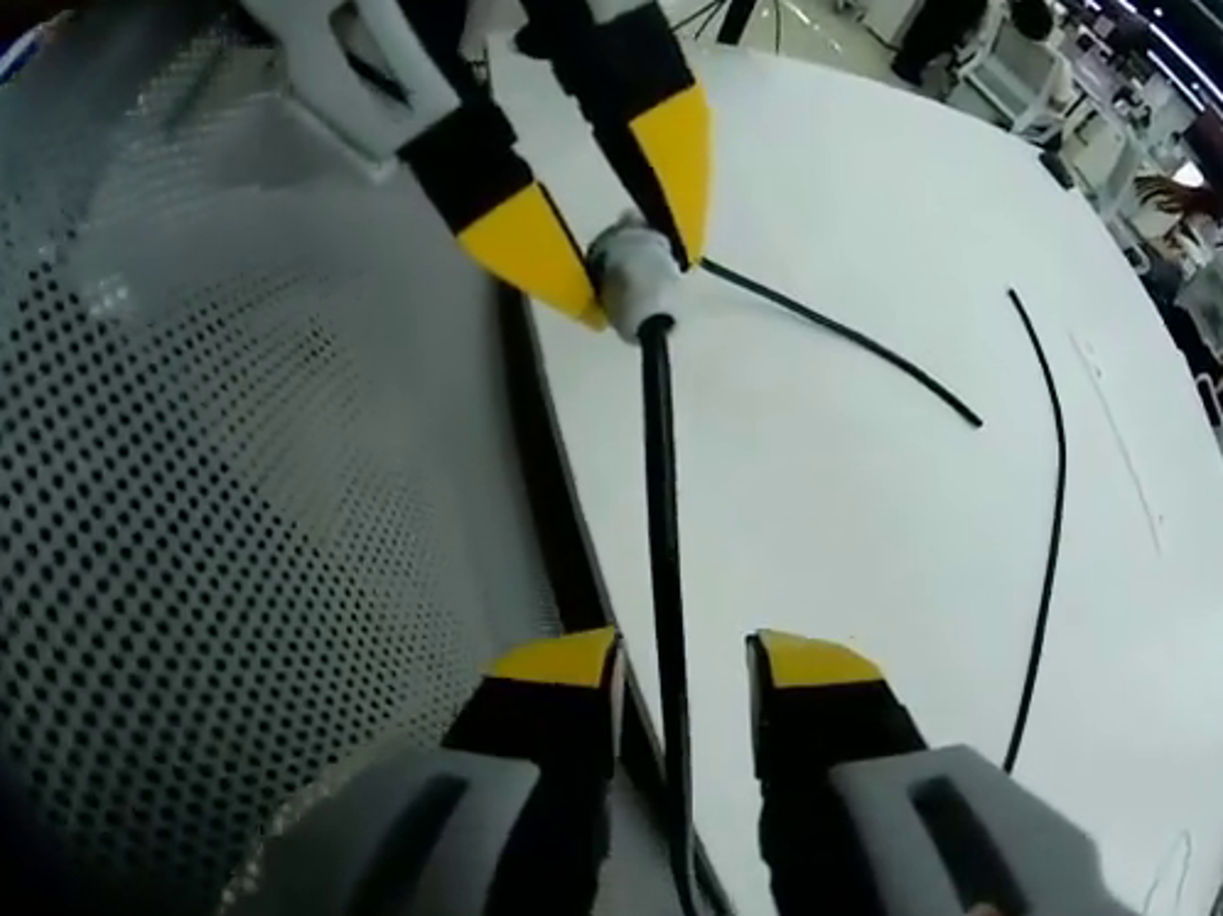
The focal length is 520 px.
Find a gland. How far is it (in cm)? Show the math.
Location: (629, 271)
Endpoints: (600, 302), (670, 244)
Span in pixels = sqrt((670 - 600)^2 + (302 - 244)^2) = 91 px
Physical span: about 2.1 cm
Distance from the camera = focal length * physical span / span in pixels = 520 * 2.1 / 91 = 12.0 cm
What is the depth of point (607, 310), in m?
0.114
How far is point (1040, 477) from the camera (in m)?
0.358
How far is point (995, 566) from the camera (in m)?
0.302
